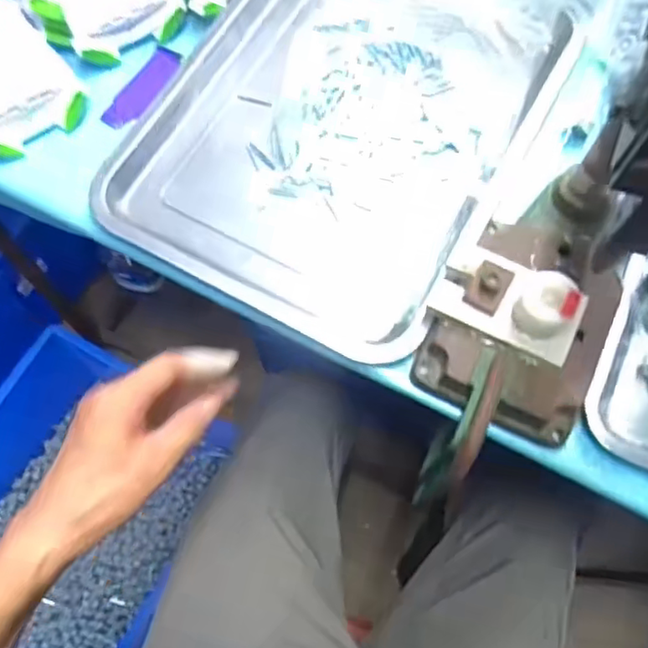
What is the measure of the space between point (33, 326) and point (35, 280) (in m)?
0.092

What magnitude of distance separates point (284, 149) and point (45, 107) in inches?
7.92

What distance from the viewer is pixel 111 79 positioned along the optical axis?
21.41 inches

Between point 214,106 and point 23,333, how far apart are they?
0.765 metres

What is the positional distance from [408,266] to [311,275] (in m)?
0.075

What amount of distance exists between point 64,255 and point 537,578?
961 mm

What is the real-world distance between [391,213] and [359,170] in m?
0.046

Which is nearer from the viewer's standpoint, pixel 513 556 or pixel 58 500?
pixel 58 500

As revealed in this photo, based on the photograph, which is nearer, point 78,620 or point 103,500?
point 103,500

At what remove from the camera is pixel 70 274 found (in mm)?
1171

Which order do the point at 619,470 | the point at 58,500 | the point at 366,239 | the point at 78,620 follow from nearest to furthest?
the point at 58,500 < the point at 619,470 < the point at 366,239 < the point at 78,620

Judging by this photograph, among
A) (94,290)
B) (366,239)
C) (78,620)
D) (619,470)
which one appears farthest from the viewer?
(94,290)

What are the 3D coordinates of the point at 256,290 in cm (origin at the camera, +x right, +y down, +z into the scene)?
(-5.3, -2.5, 47.7)

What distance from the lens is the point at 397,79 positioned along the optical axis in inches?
21.81

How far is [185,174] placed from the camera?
51.7 cm

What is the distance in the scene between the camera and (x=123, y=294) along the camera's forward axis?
1.263m

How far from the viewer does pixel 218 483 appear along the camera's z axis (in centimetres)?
59.6

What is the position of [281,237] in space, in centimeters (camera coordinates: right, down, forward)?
(-3.5, -6.8, 49.8)

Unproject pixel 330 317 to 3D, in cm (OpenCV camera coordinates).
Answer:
(0.4, -0.4, 46.6)

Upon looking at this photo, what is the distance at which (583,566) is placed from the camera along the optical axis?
3.378 ft

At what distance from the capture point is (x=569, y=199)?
1.495 feet

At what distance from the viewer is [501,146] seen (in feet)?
1.701

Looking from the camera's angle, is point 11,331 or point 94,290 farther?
point 94,290
